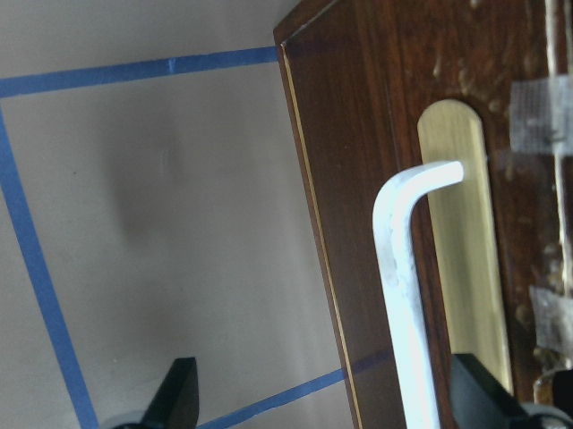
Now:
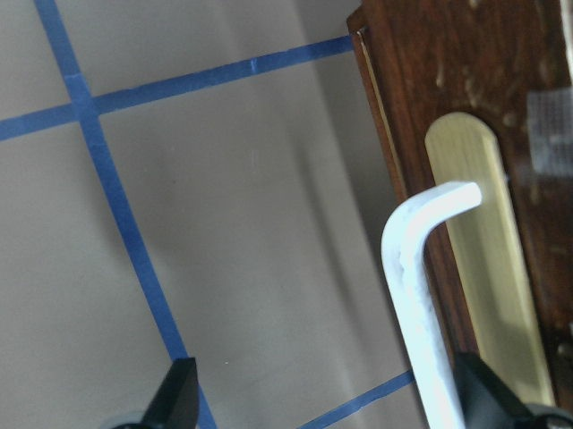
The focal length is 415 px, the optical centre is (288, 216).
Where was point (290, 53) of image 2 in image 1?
[211, 57]
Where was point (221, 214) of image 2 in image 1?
[123, 210]
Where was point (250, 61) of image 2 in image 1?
[168, 60]
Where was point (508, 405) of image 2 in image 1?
on the gripper
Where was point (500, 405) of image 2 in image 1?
on the gripper
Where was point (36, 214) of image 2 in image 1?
out of view
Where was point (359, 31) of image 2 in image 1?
[282, 44]
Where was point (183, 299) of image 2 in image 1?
[73, 293]
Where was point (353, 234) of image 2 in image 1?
[261, 244]
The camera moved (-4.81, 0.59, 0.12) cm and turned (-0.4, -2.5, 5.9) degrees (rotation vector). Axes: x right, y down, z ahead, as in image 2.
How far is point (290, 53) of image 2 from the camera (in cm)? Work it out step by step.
Same point in image 1: (211, 57)
Lens distortion: small
Corrected for the turn = (211, 57) rotated by (0.4, 2.5, -5.9) degrees = (213, 63)
Shift in x = 213 − 290 = -77 px
Pixels from centre = 213 − 288 = -75 px
Depth = (focal length × move right − pixels from centre × move ahead) / shift = (415 × (-4.81) − (-75) × 0.12) / (-77) = (-1996.15 − (-9)) / (-77) = -1987.15 / (-77) = 25.8 cm
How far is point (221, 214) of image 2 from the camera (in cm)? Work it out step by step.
Same point in image 1: (123, 210)
Lens distortion: small
Corrected for the turn = (123, 210) rotated by (0.4, 2.5, -5.9) degrees = (144, 223)
Shift in x = 144 − 221 = -77 px
Pixels from centre = 144 − 288 = -144 px
Depth = (focal length × move right − pixels from centre × move ahead) / shift = (415 × (-4.81) − (-144) × 0.12) / (-77) = (-1996.15 − (-17.28)) / (-77) = -1978.87 / (-77) = 25.7 cm
